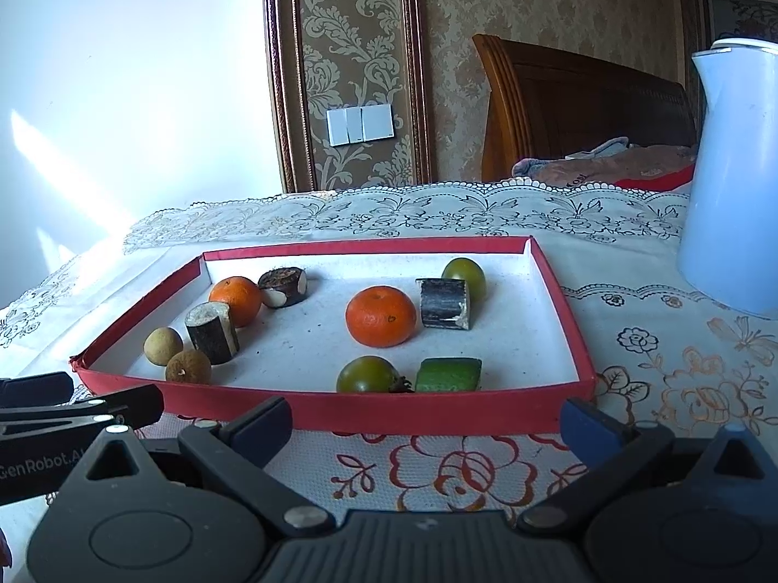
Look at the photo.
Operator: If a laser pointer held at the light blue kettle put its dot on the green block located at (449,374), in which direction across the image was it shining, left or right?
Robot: Left.
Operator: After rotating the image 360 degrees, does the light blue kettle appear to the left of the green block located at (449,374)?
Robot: No.
